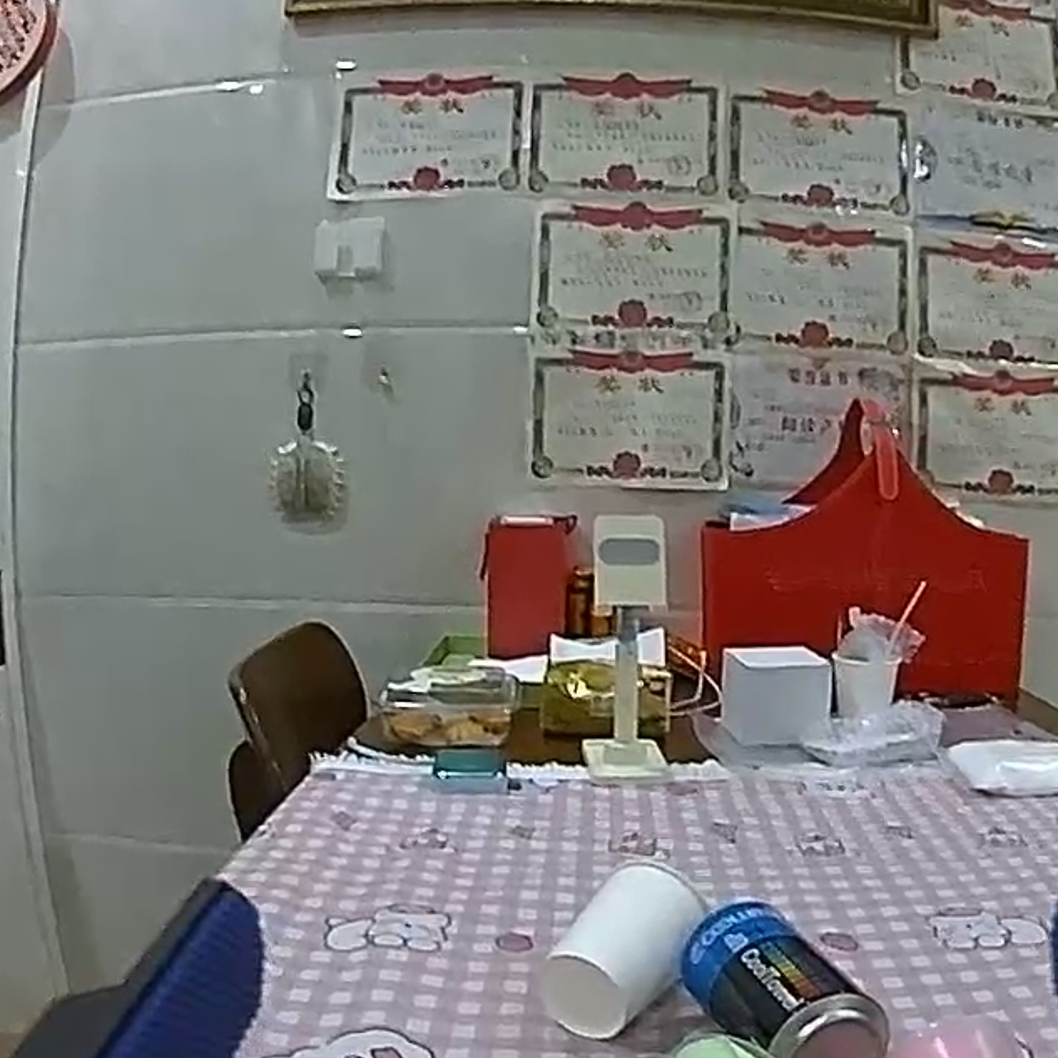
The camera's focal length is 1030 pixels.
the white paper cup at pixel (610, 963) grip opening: 60 mm
